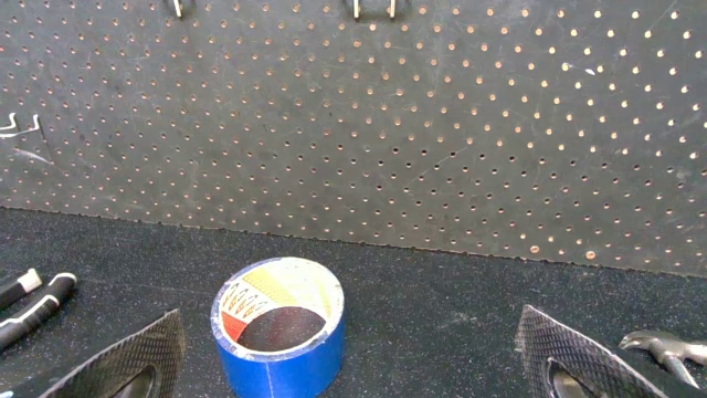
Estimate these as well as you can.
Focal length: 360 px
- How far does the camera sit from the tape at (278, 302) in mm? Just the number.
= 295
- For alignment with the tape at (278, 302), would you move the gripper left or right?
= left
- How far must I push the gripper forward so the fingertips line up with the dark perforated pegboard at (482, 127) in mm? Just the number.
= 235
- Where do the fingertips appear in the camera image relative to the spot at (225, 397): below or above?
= above
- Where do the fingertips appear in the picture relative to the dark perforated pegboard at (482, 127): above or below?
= below
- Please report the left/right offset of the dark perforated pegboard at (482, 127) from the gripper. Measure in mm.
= 108 to the right
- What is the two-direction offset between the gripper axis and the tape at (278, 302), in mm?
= 62 to the left / 138 down
